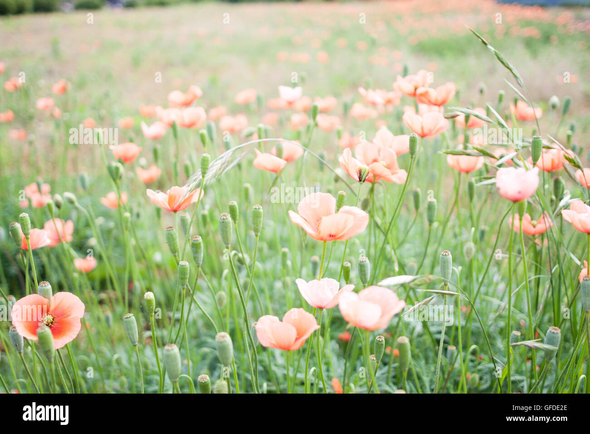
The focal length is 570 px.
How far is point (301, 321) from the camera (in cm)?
35.7
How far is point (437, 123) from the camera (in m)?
0.466
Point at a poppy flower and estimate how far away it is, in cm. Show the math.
Position in the image: (49, 316)
Opposite edges: (12, 315), (81, 317)
Span in pixels = √((81 − 12)² + (317 − 315)²) = 69 px
Physical span ≈ 4.6 cm
Depth = focal length × physical span / span in pixels = 570 × 4.6 / 69 = 38.0 cm
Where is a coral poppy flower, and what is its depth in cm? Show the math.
Position in the image: (328, 218)
Opposite edges: (289, 210), (366, 226)
Span in pixels = √((366 − 289)² + (226 − 210)²) = 79 px
Physical span ≈ 5.1 cm
Depth = focal length × physical span / span in pixels = 570 × 5.1 / 79 = 36.8 cm
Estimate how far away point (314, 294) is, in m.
0.358
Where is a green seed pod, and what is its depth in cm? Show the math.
Position in the image: (46, 342)
Opposite edges: (41, 325), (51, 362)
Span in pixels = √((51 − 41)² + (362 − 325)²) = 38 px
Physical span ≈ 2.2 cm
Depth = focal length × physical span / span in pixels = 570 × 2.2 / 38 = 33.0 cm
